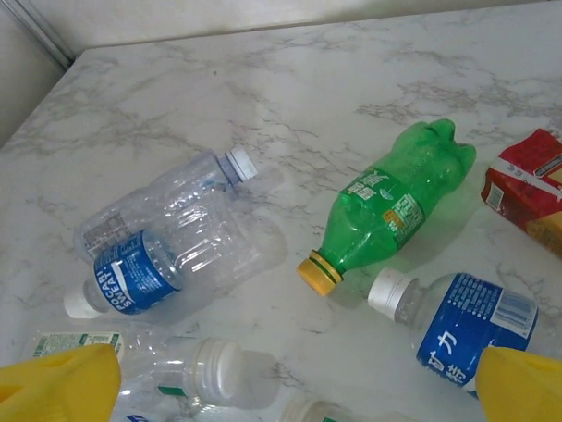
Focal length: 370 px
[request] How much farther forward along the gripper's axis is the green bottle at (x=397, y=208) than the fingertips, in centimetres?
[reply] About 16.5 centimetres.
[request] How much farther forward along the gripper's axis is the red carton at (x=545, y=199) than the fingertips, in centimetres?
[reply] About 14.8 centimetres.
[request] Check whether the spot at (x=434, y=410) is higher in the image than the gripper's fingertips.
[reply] No.
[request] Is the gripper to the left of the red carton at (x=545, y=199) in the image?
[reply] Yes.
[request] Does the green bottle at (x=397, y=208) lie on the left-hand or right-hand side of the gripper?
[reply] Right.
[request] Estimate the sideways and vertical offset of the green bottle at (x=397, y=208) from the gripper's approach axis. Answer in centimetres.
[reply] Right 6.8 centimetres and down 2.3 centimetres.
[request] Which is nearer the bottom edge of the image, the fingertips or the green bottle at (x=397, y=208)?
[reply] The fingertips.
